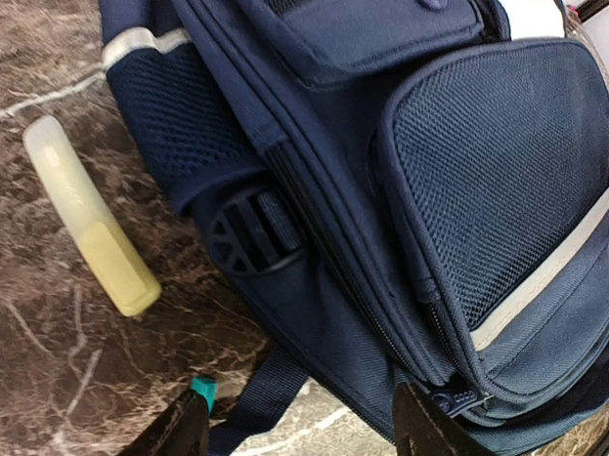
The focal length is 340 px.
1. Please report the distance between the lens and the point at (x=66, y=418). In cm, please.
roughly 12.3 cm
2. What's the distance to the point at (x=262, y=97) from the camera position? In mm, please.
roughly 106 mm
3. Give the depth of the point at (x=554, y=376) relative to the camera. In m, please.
roughly 0.113 m
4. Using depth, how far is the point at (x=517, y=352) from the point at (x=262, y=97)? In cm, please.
roughly 13.8 cm
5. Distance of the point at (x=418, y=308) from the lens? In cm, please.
roughly 10.7 cm
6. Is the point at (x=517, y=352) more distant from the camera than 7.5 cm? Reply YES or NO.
YES
